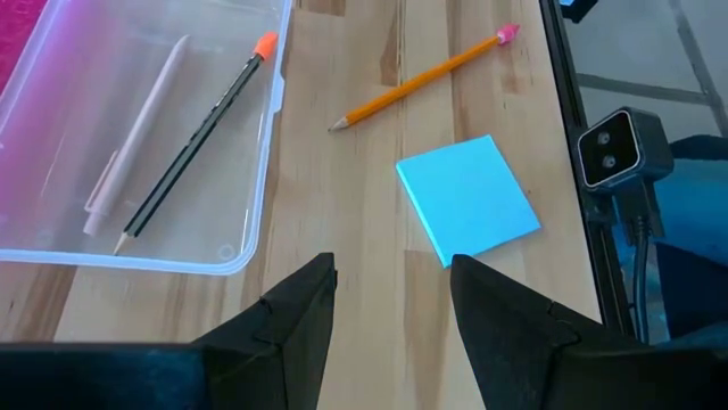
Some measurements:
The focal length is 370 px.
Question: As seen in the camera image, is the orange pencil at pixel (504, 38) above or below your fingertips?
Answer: above

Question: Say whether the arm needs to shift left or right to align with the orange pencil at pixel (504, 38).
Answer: right

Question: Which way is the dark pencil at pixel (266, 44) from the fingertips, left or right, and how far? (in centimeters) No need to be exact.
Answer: left 8

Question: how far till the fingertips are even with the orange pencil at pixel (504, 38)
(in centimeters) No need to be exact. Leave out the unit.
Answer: 24

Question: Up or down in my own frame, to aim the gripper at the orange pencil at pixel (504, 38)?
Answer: up

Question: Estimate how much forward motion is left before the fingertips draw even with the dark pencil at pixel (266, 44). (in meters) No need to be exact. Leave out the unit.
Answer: 0.18

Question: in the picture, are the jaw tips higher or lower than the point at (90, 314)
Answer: higher

